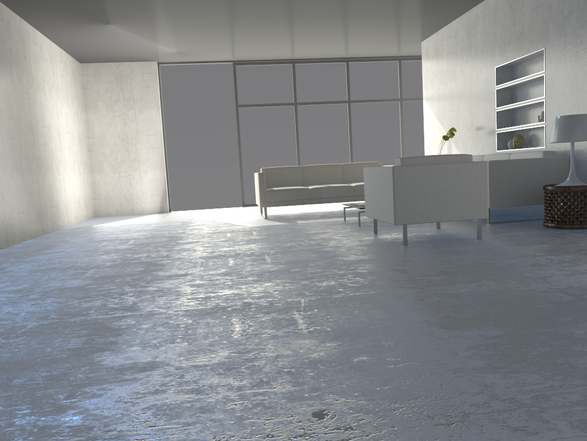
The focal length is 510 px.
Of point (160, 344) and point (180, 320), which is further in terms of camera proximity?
point (180, 320)

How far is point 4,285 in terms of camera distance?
315 cm

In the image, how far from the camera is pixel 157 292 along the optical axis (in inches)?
107

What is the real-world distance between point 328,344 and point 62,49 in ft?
23.2

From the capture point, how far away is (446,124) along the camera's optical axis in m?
7.37

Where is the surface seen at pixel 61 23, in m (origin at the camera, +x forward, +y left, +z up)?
(6.10, 2.79, 2.36)

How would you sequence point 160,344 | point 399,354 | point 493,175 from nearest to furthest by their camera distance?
point 399,354, point 160,344, point 493,175

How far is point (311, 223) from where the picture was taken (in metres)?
5.66

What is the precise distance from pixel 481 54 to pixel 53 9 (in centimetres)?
502

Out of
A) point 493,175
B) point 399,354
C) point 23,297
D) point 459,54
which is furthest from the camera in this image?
point 459,54

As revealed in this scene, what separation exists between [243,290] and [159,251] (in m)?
1.79

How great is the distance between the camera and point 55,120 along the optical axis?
679cm

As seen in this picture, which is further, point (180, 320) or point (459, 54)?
point (459, 54)

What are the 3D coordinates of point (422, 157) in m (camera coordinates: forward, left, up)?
(3.83, -0.97, 0.48)

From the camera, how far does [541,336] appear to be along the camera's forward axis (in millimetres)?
1737

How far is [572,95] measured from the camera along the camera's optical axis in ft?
15.4

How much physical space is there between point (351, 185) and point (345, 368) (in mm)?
5139

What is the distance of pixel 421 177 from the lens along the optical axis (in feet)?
12.4

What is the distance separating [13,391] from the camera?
1.52 metres

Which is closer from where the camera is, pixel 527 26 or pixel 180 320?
pixel 180 320

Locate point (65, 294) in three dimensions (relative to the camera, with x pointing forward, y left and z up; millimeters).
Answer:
(2800, 1258, -406)

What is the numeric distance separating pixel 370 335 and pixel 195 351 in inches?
24.7

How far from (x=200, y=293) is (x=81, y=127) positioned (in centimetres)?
634
